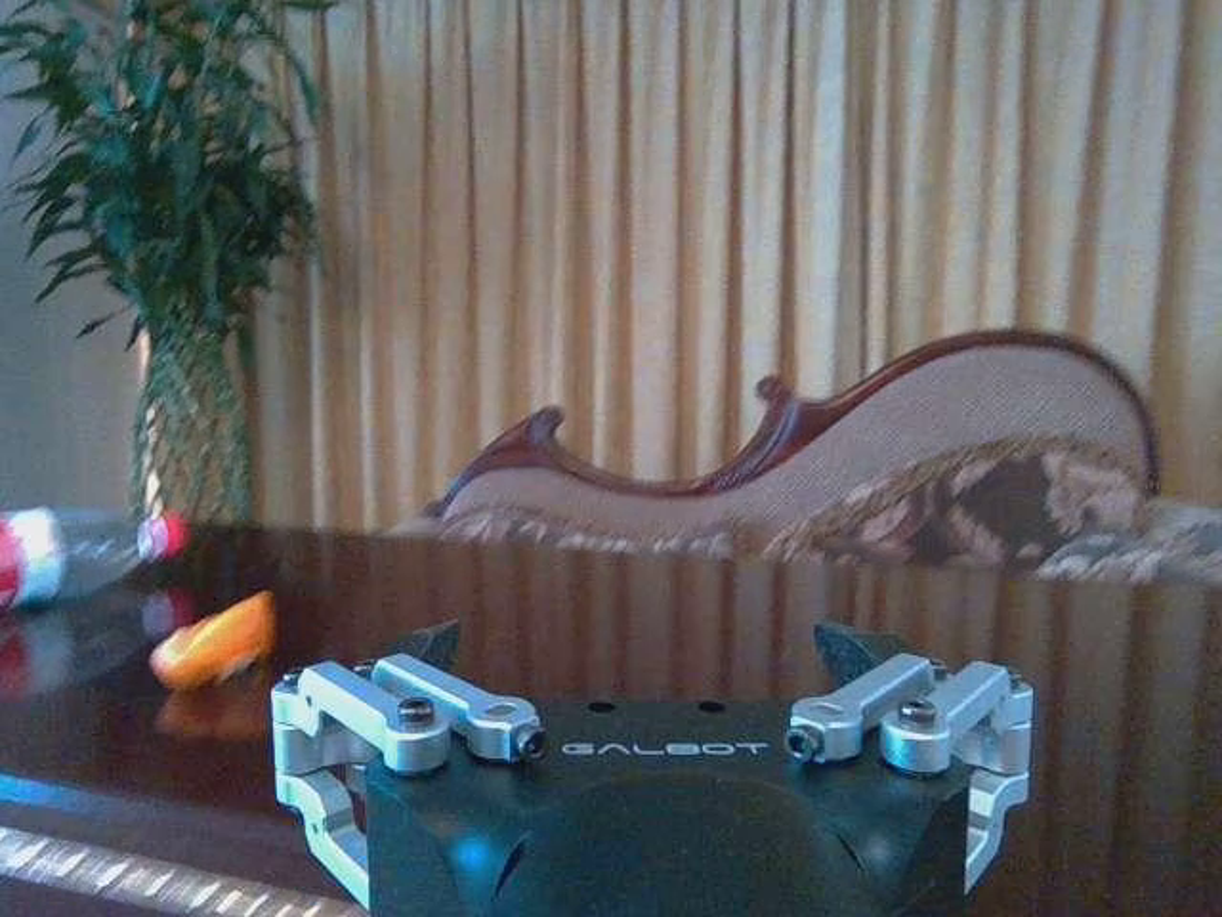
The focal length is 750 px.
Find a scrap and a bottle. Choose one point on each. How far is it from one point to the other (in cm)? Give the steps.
Scrap: at (216, 640), depth: about 37.4 cm
Bottle: at (65, 551), depth: about 49.8 cm
Offset across the image: about 17.0 cm
Depth offset = 49.8 - 37.4 = 12.4 cm
Total distance = sqrt(offset across the image^2 + depth offset^2) = sqrt(17.0^2 + 12.4^2) = 21.0 cm
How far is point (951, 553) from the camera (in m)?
1.382
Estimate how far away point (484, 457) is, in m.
1.968
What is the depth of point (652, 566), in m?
0.591
